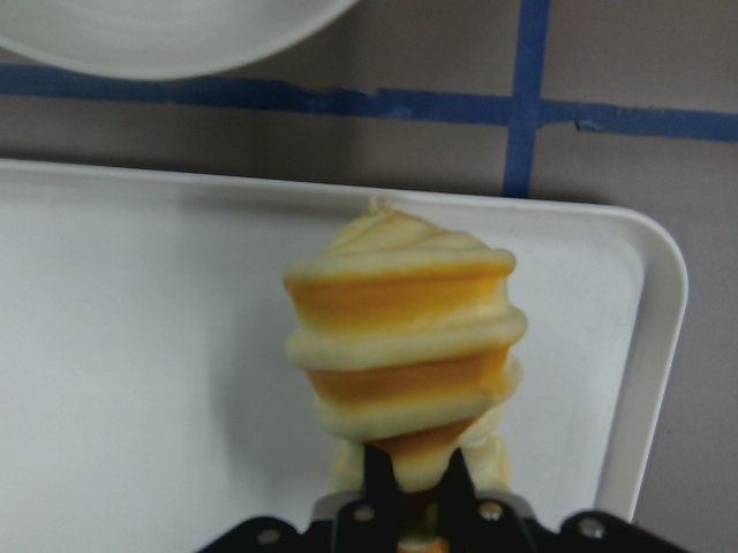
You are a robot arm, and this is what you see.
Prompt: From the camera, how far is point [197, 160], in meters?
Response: Around 0.196 meters

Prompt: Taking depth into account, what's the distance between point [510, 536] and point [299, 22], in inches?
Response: Around 5.7 inches

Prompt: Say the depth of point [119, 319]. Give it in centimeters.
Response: Around 21.1 centimeters

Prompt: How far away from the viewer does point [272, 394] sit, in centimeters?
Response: Around 22.1 centimeters

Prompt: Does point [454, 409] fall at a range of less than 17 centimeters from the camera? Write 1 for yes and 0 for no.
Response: 1

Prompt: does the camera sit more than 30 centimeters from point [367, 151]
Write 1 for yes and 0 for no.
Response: 0

